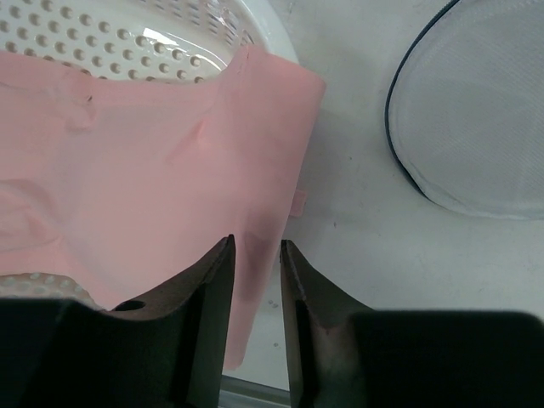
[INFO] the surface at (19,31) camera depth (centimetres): 21
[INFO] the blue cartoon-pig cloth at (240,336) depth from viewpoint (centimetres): not in frame
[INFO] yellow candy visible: NO
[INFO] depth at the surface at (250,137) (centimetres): 15
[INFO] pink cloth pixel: (153,161)
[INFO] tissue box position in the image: not in frame
